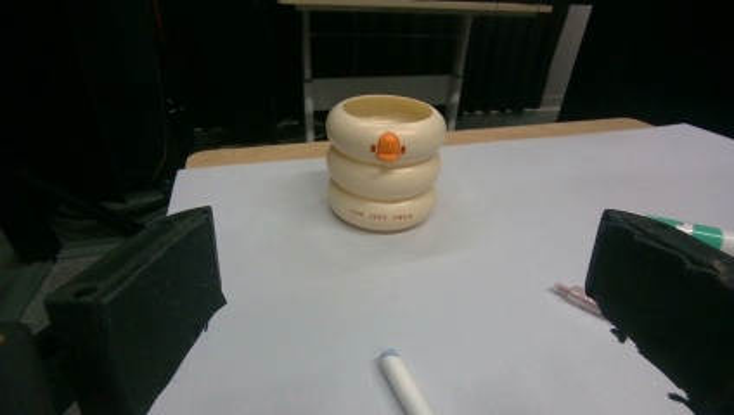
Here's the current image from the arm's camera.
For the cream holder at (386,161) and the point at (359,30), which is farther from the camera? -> The point at (359,30)
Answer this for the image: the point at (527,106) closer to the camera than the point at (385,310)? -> No
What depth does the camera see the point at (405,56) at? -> Approx. 6.4 ft
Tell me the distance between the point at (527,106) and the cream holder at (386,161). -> Approx. 8.7 ft
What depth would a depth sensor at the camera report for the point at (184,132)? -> Approx. 5.4 ft
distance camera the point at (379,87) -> Approx. 6.0 ft
